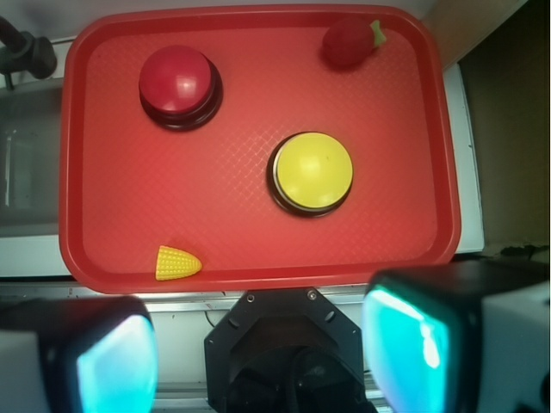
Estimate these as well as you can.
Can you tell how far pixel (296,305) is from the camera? 10.8 inches
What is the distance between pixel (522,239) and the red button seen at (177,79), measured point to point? 14.7 inches
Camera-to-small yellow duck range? not in this picture
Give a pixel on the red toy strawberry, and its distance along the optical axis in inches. (349,42), 11.3 inches
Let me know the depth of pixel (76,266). 10.9 inches
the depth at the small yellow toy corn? 10.7 inches
